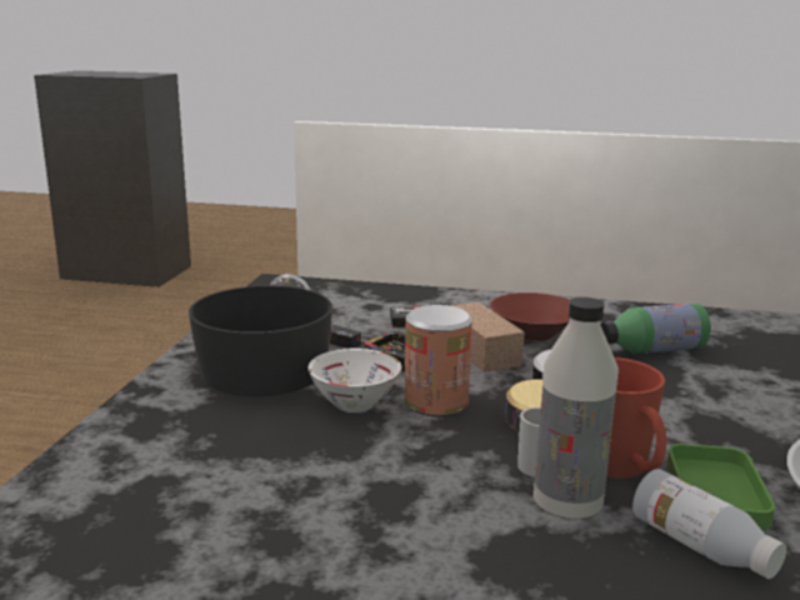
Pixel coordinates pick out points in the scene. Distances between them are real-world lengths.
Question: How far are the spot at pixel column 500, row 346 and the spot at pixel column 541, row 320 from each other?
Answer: 7 inches

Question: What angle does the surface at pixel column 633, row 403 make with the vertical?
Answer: 1 deg

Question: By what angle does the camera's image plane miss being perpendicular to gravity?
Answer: 71 deg

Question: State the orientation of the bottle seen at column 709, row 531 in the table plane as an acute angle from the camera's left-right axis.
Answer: 53 deg

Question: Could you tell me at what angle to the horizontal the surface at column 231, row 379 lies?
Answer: 82 deg

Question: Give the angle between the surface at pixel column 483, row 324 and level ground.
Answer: 0 deg

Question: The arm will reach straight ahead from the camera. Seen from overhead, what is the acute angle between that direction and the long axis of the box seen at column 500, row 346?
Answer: 23 deg

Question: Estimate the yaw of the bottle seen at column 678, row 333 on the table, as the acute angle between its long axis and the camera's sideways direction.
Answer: 15 deg

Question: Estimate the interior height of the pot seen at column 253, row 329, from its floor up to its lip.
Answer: 3 inches

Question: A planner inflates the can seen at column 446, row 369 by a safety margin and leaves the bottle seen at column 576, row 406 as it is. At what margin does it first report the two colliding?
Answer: 6 inches

